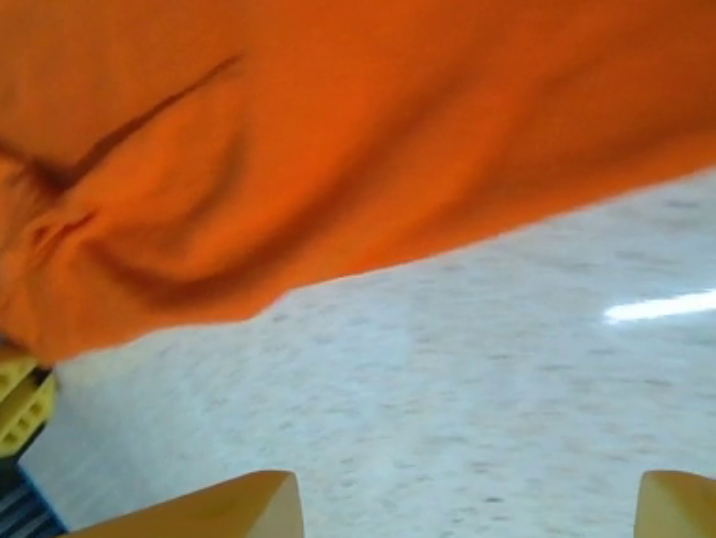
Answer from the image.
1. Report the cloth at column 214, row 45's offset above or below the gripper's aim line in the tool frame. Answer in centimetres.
Shift 2.2 cm up.
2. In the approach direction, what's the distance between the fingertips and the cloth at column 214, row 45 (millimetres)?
Estimated 169 mm.
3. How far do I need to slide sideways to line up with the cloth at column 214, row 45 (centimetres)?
It's 8.0 cm left.
